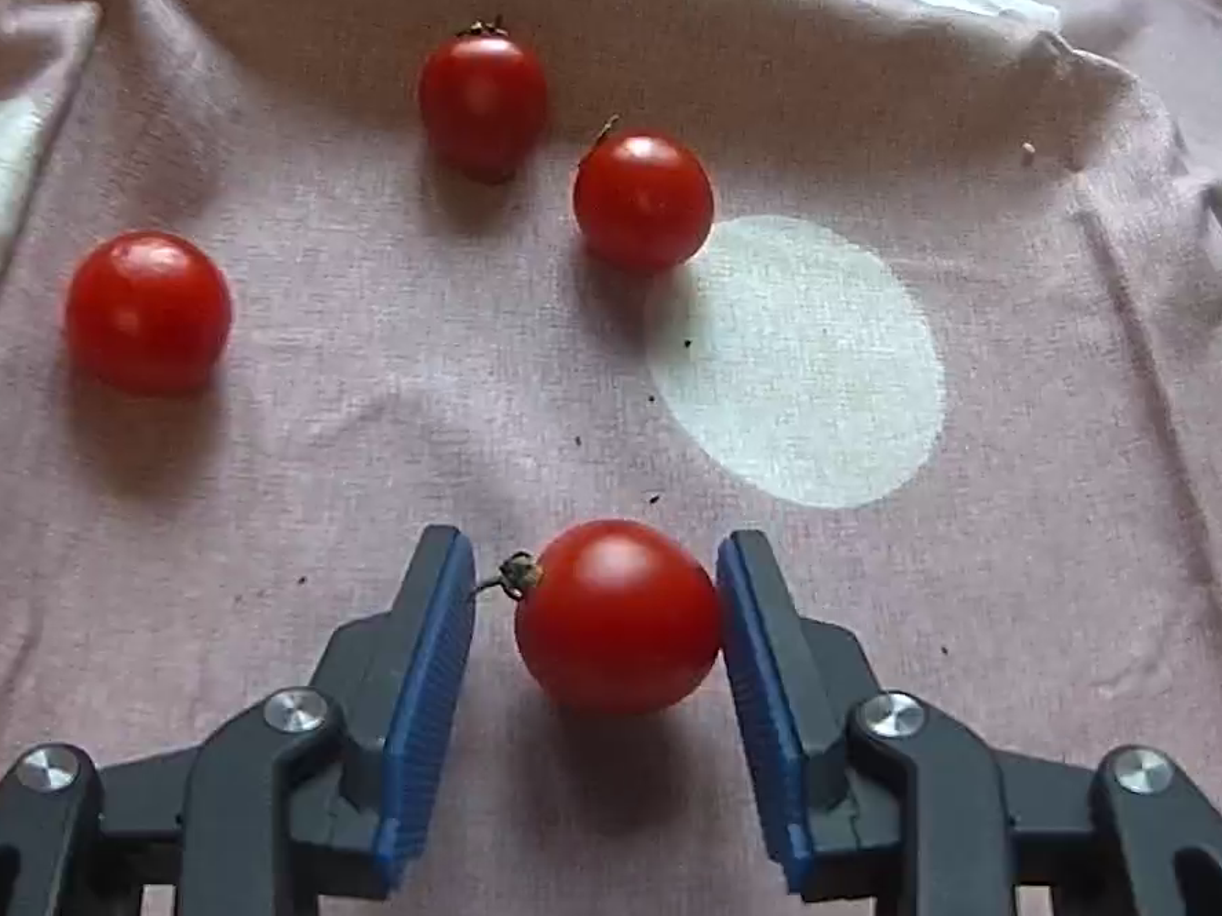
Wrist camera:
Find the true width of the cherry tomato at [619, 617].
a: 6 centimeters b: 3 centimeters
Answer:
b
Range to the pink spotted cloth at [879, 61]?
a: 31 centimeters b: 19 centimeters
Answer:
b
Calculate the distance from the cherry tomato at [619, 617] to the pink spotted cloth at [879, 61].
a: 31 centimeters b: 8 centimeters c: 15 centimeters
Answer:
c
